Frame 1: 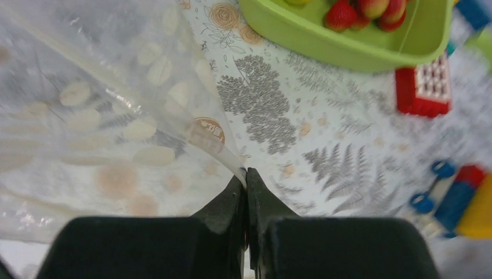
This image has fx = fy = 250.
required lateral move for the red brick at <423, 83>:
right
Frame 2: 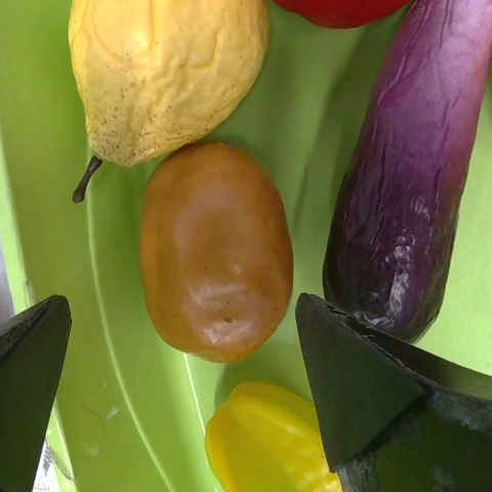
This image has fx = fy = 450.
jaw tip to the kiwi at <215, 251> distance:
24 mm
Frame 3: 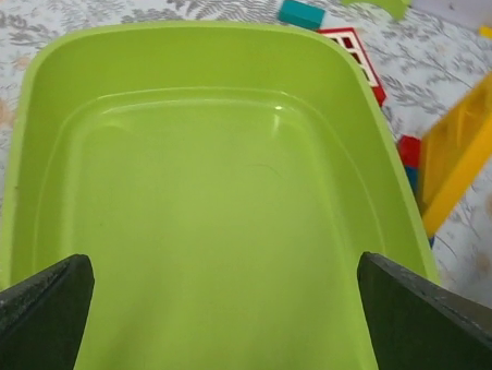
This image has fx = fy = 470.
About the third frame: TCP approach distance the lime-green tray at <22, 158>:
150 mm
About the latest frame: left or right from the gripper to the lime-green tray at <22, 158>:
left
